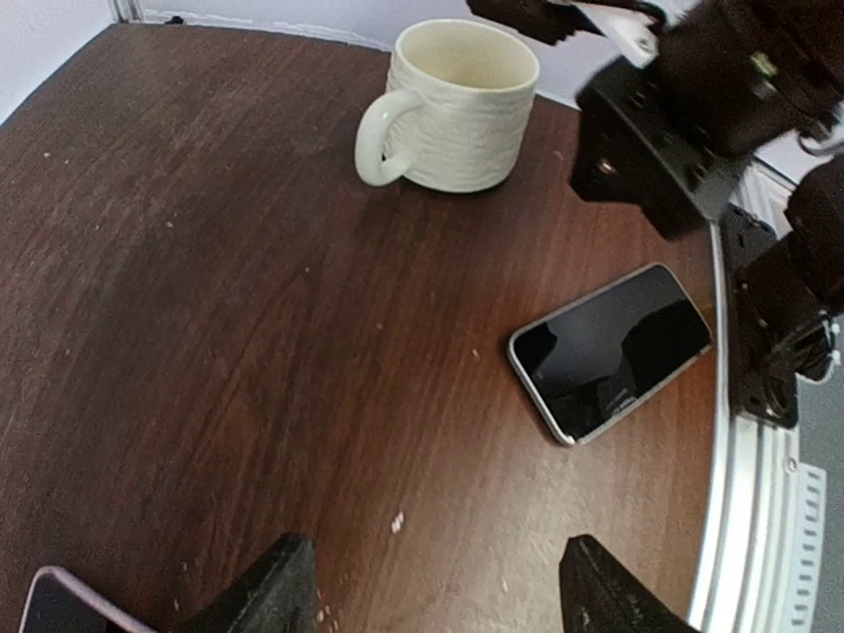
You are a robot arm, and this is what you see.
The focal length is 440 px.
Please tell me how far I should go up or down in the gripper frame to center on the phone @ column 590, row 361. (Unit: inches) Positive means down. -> 1.3
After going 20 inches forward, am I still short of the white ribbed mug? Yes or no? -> no
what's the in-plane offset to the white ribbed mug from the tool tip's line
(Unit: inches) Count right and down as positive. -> (0.2, -3.8)
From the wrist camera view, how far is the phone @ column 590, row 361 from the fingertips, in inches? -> 7.1
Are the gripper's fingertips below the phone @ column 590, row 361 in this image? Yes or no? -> yes
